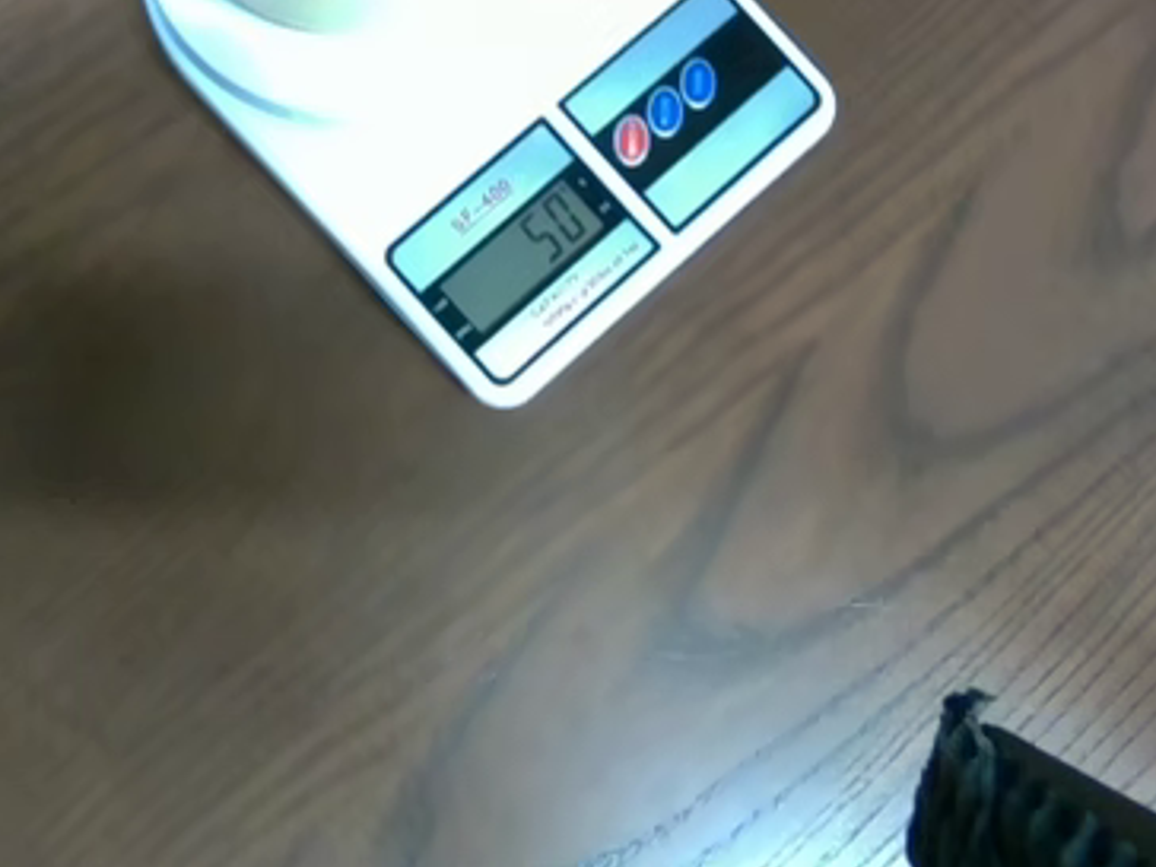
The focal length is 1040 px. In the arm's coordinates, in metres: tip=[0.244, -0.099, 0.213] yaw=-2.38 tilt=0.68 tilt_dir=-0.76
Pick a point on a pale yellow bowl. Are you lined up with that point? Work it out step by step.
Pale yellow bowl: at (338, 4)
Where the gripper would land if lowered straight down: (457, 691)
Gap right in the picture ≈ -0.033 m
Gap up in the picture ≈ 0.182 m
Picture right, in the arm's axes = (cos(yaw), sin(yaw)) = (cos(-2.38), sin(-2.38)) = (-0.724, -0.690)
Picture up, in the arm's axes = (-sin(yaw), cos(yaw)) = (0.690, -0.724)
Move = gap right · picture right + gap up · picture up = -0.033 · (-0.724, -0.690) + 0.182 · (0.690, -0.724) = (0.149, -0.109) m
Goal = tip + move = (0.244, -0.099) + (0.149, -0.109) = (0.393, -0.208) m
Distance to move = √(0.149² + (-0.109)²) = 0.185 m
Lined up (within 0.02 m)? 0.185 ≥ 0.02, so no
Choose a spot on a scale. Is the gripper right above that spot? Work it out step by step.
Scale: at (522, 134)
Where the gripper would land if lowered straight down: (457, 691)
Gap right in the picture ≈ 0.019 m
Gap up in the picture ≈ 0.168 m
Picture right, in the arm's axes = (cos(yaw), sin(yaw)) = (cos(-2.38), sin(-2.38)) = (-0.724, -0.690)
Picture up, in the arm's axes = (-sin(yaw), cos(yaw)) = (0.690, -0.724)
Move = gap right · picture right + gap up · picture up = 0.019 · (-0.724, -0.690) + 0.168 · (0.690, -0.724) = (0.102, -0.135) m
Goal = tip + move = (0.244, -0.099) + (0.102, -0.135) = (0.346, -0.234) m
Distance to move = √(0.102² + (-0.135)²) = 0.169 m
Lined up (within 0.02 m)? 0.169 ≥ 0.02, so no
